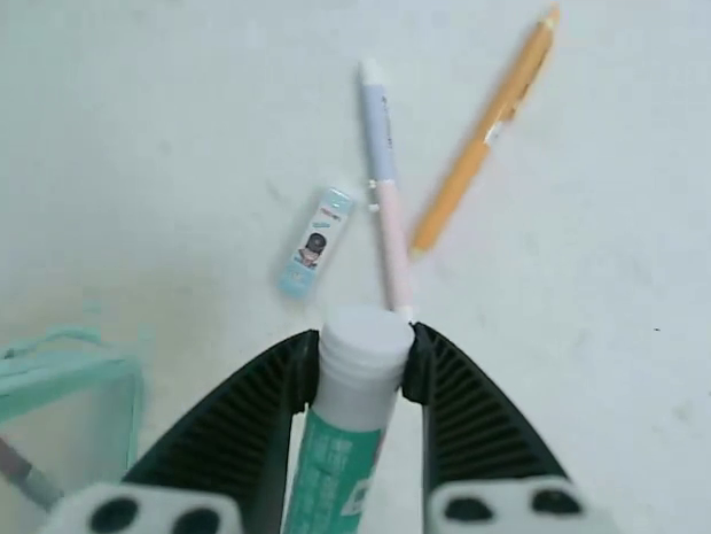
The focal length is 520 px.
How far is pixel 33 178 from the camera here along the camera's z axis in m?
0.283

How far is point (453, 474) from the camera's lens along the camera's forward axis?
0.084 metres

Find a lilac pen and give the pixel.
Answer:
(383, 182)

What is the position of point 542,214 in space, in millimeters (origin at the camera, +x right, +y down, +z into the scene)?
(95, -27, 259)

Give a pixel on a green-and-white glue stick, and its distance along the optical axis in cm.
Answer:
(348, 418), 12.4 cm

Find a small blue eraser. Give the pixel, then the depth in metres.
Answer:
(314, 240), 0.269 metres

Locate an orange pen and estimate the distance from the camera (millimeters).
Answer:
(486, 130), 252 millimeters

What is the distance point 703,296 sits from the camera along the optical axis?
0.836 ft

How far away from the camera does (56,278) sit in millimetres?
288

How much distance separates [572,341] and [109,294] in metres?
0.247

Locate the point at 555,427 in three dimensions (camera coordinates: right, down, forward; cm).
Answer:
(10.4, 8.3, 26.7)

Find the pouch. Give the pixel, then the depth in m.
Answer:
(60, 384), 0.284 m

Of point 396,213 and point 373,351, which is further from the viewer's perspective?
point 396,213

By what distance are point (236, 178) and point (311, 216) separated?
0.044 m

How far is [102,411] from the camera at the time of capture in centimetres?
29.2

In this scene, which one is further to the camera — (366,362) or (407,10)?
(407,10)

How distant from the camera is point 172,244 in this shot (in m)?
0.280

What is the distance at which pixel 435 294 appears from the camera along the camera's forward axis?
0.268 metres

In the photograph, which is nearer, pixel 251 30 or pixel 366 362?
pixel 366 362

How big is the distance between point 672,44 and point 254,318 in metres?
0.249

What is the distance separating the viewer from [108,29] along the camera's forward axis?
0.890 feet

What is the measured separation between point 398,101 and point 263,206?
0.288 feet
